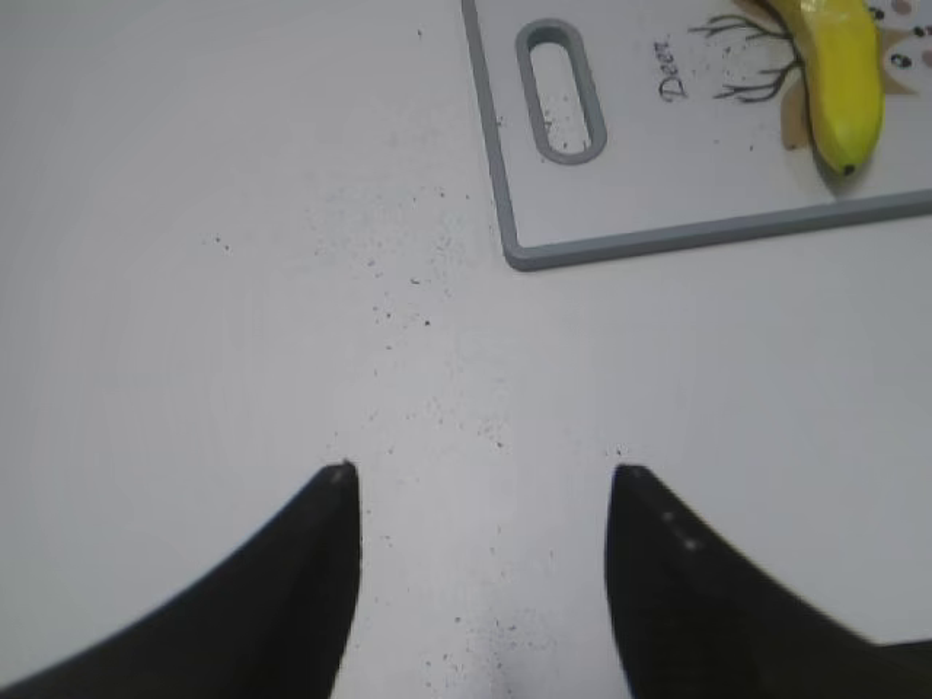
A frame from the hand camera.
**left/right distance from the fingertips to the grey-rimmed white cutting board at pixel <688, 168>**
11.4 centimetres to the right, approximately.

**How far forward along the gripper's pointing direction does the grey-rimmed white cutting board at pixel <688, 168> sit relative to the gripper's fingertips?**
Around 29.3 centimetres to go.

